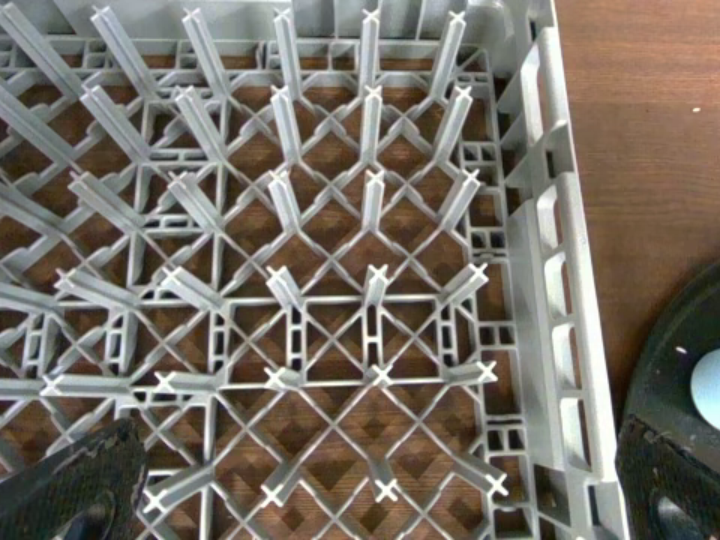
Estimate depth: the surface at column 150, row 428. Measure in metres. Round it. 0.31 m.
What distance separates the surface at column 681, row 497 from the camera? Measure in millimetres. 73 mm.
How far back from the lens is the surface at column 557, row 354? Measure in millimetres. 273 mm.
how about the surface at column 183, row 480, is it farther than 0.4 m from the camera No.
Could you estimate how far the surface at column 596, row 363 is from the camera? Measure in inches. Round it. 9 in.
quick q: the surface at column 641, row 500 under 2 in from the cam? No.
